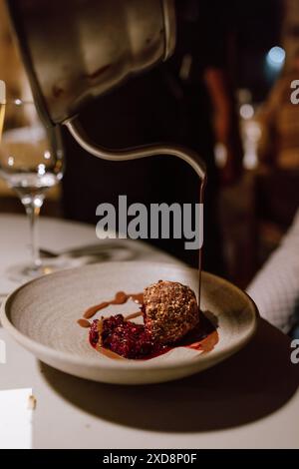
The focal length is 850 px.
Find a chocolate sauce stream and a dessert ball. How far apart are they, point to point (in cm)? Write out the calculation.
Chocolate sauce stream: pixel (200, 249), depth: about 72.4 cm
Dessert ball: pixel (169, 310), depth: about 69.8 cm
Gap across the image: about 5.7 cm
Depth gap = 72.4 - 69.8 = 2.6 cm
Straight-line distance = sqrt(gap across the image^2 + depth gap^2) = sqrt(5.7^2 + 2.6^2) = 6.3 cm
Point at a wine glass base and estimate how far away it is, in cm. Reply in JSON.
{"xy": [40, 269], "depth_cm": 94.0}
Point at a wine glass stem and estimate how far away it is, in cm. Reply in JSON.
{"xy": [34, 231], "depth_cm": 95.5}
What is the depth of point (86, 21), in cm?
63.5
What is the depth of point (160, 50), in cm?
67.3
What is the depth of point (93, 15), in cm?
63.6
